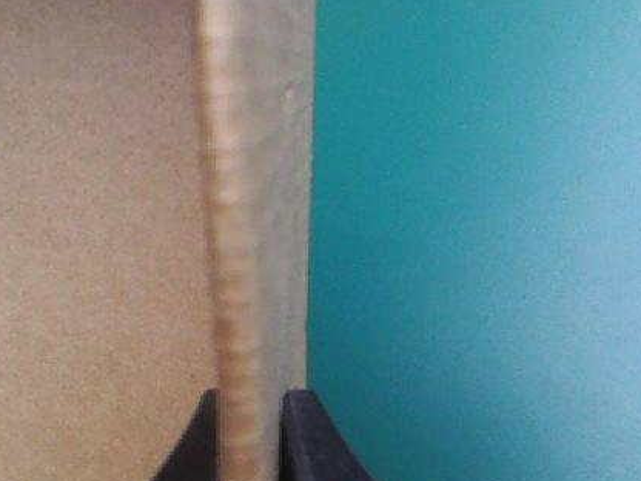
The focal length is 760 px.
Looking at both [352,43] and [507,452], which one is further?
[352,43]

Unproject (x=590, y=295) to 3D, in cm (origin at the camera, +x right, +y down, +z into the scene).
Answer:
(12.2, 2.5, 36.1)

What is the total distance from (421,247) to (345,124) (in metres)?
0.094

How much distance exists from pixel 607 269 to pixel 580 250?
0.048 feet

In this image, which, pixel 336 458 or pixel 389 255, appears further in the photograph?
pixel 389 255

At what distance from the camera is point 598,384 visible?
0.344 m

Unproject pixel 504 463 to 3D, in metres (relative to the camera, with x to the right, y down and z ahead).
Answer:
(0.080, 0.098, 0.343)

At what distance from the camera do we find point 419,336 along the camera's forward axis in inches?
14.90

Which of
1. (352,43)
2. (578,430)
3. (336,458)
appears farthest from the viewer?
(352,43)

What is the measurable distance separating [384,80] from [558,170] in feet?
0.378

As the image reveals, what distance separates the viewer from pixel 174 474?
0.296ft

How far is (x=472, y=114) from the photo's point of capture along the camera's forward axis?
420mm

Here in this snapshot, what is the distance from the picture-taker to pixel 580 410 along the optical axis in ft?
1.123

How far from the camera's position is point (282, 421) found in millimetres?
106

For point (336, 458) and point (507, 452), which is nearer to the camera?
point (336, 458)

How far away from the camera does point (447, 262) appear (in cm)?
39.0

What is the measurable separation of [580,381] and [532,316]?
35 mm

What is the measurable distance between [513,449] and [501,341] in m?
0.049

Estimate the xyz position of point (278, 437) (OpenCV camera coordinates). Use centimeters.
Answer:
(-0.6, 2.7, 10.3)

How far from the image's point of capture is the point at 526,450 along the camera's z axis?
1.125 ft

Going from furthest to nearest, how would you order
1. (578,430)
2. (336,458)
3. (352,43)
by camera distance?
(352,43)
(578,430)
(336,458)

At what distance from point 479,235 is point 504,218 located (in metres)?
0.014

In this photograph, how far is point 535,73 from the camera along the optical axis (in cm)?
41.8
